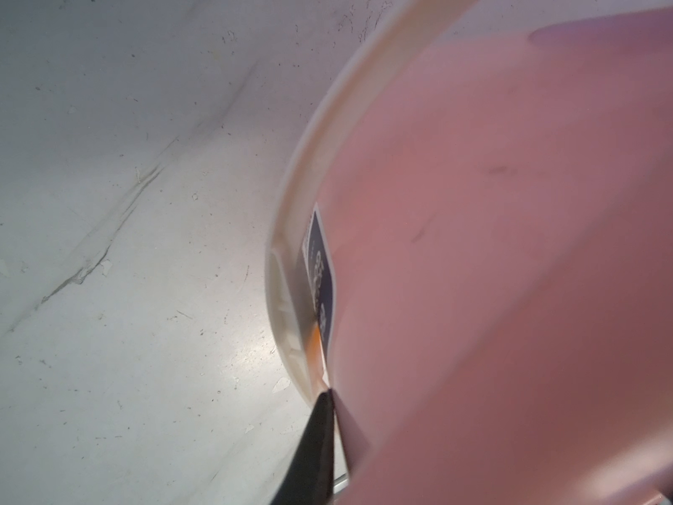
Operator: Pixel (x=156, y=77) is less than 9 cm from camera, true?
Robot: No.
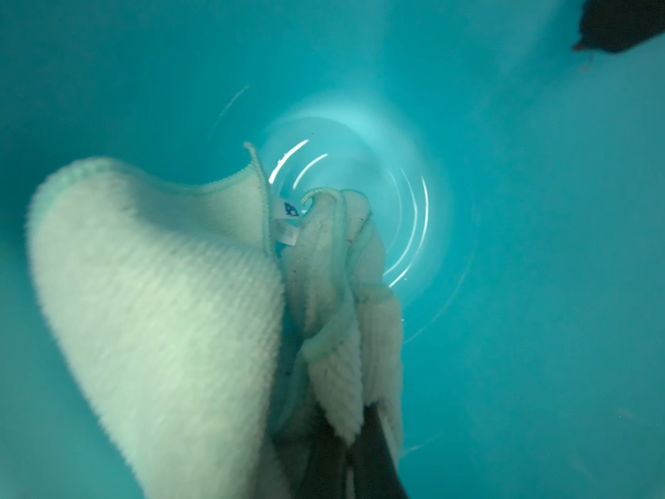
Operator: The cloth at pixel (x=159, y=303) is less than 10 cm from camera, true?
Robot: Yes.
